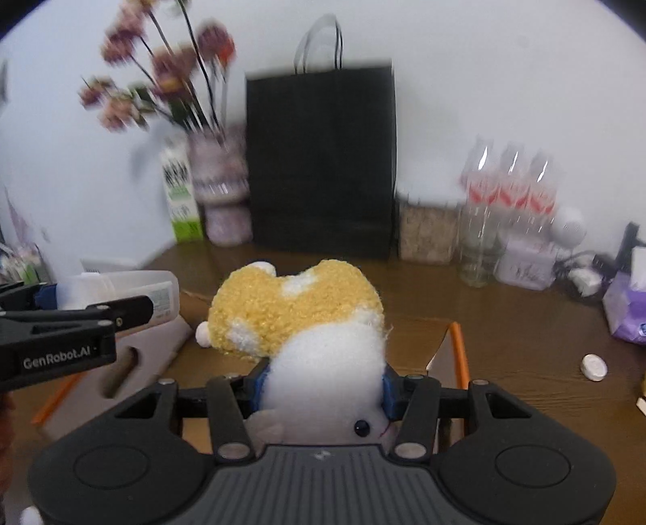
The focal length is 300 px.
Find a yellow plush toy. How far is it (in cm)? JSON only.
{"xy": [259, 309], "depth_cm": 14.3}
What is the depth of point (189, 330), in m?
0.348
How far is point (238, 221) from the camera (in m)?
0.574
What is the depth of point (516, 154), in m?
0.419
